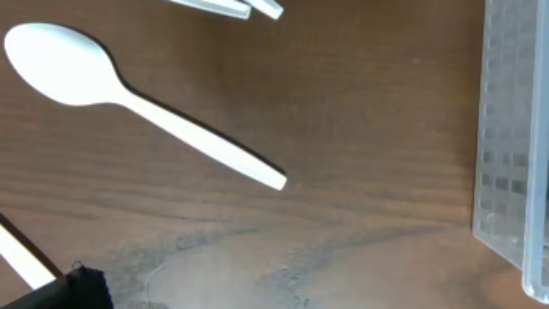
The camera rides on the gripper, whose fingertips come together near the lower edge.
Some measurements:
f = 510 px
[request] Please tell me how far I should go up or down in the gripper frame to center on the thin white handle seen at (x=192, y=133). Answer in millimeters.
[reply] down: 59
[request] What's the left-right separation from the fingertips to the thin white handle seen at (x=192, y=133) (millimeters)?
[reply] left: 82
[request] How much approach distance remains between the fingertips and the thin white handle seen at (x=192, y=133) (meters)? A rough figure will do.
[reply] 0.18
